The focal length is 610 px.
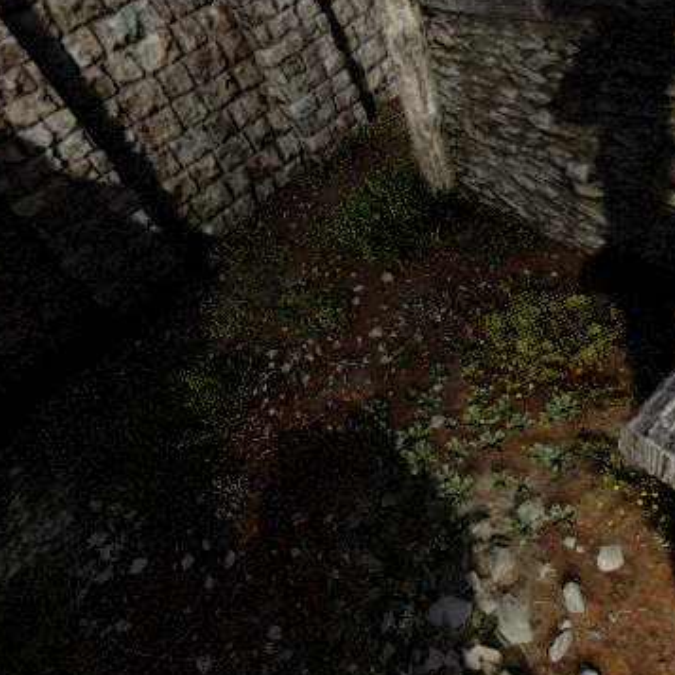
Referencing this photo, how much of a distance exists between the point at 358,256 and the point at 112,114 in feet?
13.3

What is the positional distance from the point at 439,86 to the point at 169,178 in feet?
15.3

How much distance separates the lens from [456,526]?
187 inches

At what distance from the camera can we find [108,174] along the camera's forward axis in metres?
8.25

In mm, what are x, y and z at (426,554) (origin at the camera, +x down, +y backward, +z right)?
(1525, -4618, 655)

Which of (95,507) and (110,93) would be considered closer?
(95,507)

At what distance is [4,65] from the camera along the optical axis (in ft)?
23.1

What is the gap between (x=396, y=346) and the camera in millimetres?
6333

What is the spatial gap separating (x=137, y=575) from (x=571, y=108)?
18.3 feet

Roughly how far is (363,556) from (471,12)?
15.6ft

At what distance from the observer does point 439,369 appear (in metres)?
5.84

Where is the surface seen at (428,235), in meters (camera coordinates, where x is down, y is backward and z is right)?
(-1.27, -7.21, 1.11)

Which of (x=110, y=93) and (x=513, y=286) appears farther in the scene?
(x=110, y=93)

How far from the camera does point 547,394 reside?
5.14 meters

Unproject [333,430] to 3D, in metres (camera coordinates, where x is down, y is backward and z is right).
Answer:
(0.84, -5.98, -0.02)

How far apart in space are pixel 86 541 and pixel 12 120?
496cm

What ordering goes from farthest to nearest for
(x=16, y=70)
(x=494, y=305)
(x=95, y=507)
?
1. (x=16, y=70)
2. (x=95, y=507)
3. (x=494, y=305)

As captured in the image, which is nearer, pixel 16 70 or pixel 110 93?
pixel 16 70

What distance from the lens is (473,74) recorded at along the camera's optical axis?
576cm

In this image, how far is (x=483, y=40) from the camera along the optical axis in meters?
5.31

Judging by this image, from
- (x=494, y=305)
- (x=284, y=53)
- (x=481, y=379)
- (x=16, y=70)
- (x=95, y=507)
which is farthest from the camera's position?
(x=284, y=53)

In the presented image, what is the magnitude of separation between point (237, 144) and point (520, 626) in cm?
800

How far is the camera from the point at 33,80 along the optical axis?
23.9 ft
